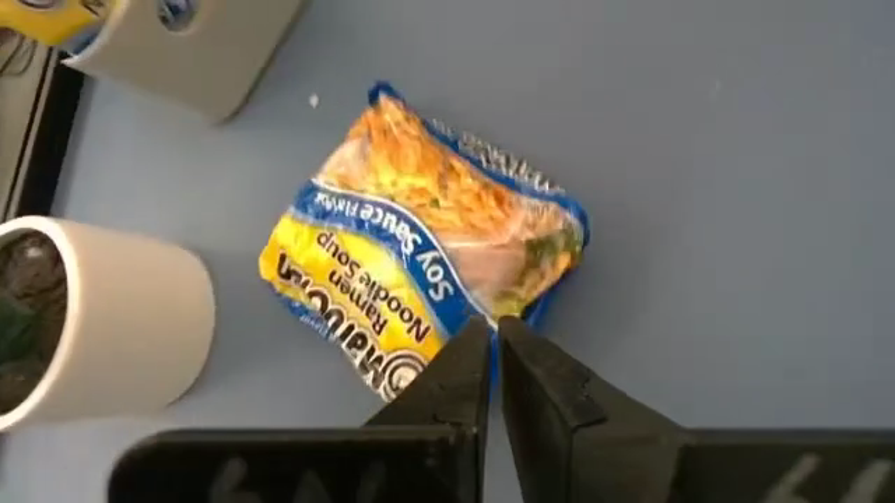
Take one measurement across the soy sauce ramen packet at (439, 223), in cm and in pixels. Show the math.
Physical size ≈ 10.2 cm
Edges: (345, 354), (495, 146)
Size in the image = sqrt((495 - 345)^2 + (354 - 146)^2) = 256 px
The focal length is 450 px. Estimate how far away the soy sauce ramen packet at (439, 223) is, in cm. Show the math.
Distance = focal length * physical size / size in the image = 450 * 10.2 / 256 = 17.9 cm
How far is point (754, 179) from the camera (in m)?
0.17
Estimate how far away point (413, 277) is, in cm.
16.8
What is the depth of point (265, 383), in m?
0.23
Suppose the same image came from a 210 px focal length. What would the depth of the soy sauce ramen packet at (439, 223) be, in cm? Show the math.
Distance = focal length * physical size / size in the image = 210 * 10.2 / 256 = 8.4 cm
